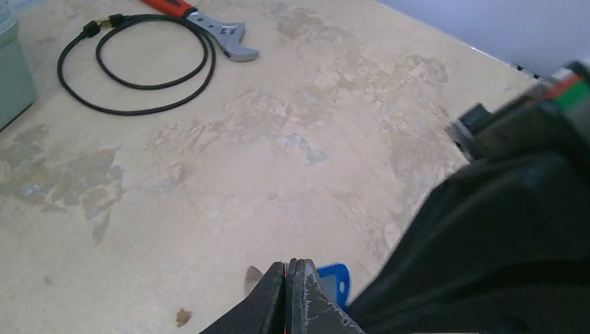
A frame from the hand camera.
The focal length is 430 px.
Determine whether pixel <576, 222> is positioned farther from the camera than pixel <424, 309>.
No.

camera to pixel <312, 108> distance pls
56.6 centimeters.

Estimate depth: pixel <75, 266>.
40.6 centimeters.

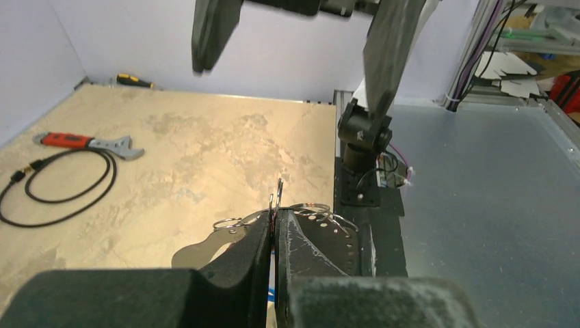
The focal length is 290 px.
Determine whether pixel <280, 214> is positioned farther from the camera than pixel <499, 50>.
No.

camera to pixel <519, 102> distance pls
79.1 centimeters.

Estimate depth: pixel <476, 47>.
65.0 centimeters.

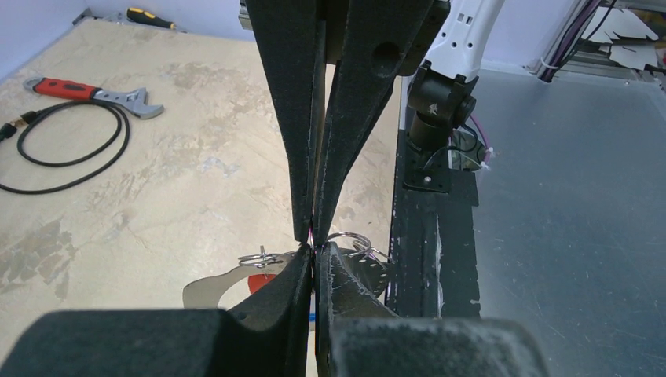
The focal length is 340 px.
Determine whether pixel <16, 175> is positioned farther from the camera than pixel <213, 47>.
No.

camera to pixel <550, 194> distance pls
51.0 centimeters.

Estimate depth: pixel <65, 347>.
3.1 centimeters.

